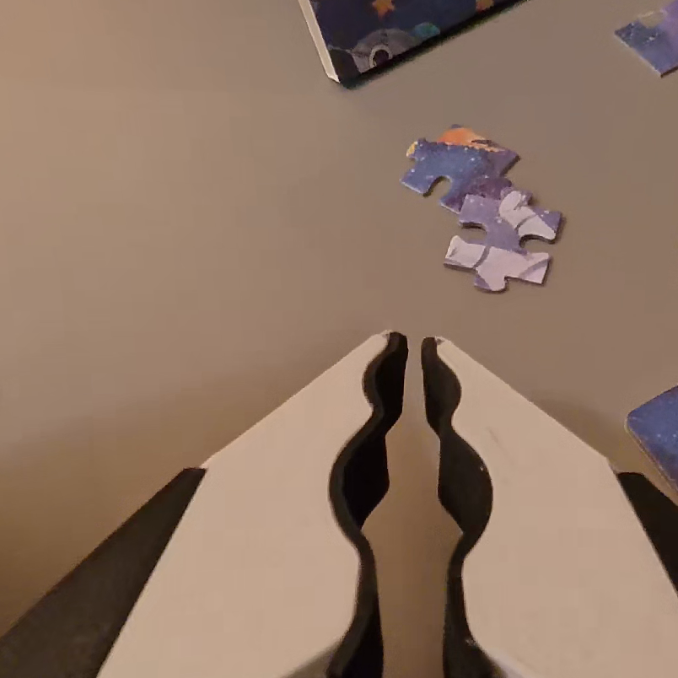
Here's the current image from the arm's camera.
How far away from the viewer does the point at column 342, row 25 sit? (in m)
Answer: 0.248
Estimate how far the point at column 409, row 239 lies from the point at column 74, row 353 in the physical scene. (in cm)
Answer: 11.1
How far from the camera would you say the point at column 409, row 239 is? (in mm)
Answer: 221
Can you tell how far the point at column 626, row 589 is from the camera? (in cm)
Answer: 7.2
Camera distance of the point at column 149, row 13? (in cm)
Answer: 30.8
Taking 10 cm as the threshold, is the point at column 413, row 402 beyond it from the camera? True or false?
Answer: true
